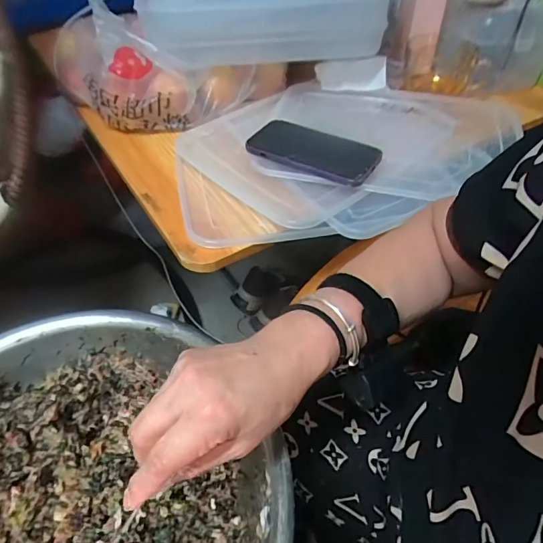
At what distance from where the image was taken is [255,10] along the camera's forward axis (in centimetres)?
56.3

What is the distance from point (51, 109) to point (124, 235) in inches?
18.46

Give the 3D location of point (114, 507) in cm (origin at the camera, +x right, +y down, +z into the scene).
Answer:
(-13.5, 20.3, 36.7)

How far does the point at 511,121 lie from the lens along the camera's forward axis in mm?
615

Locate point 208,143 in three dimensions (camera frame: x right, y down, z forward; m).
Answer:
(-0.086, -0.176, 0.588)

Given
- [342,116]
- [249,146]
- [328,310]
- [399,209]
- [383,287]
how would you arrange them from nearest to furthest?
1. [328,310]
2. [383,287]
3. [399,209]
4. [249,146]
5. [342,116]

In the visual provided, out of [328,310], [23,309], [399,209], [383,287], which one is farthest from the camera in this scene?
[23,309]

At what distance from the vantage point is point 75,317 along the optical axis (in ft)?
1.538

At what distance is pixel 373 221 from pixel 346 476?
0.971 ft

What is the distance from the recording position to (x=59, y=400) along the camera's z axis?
43.2 cm

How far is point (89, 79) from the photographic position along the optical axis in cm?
60.3

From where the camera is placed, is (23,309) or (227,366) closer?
(227,366)

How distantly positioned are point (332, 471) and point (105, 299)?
1.127m

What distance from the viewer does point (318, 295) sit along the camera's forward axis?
0.341m

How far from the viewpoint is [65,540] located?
371mm

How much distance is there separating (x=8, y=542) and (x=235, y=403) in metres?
0.302

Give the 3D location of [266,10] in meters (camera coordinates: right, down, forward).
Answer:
(-0.007, -0.340, 0.556)

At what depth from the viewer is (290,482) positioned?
1.141 ft

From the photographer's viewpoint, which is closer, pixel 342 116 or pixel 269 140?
pixel 269 140

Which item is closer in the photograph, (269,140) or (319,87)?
(269,140)

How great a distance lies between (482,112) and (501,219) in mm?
413

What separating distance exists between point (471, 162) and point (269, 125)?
26.5 centimetres

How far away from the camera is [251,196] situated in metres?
0.522
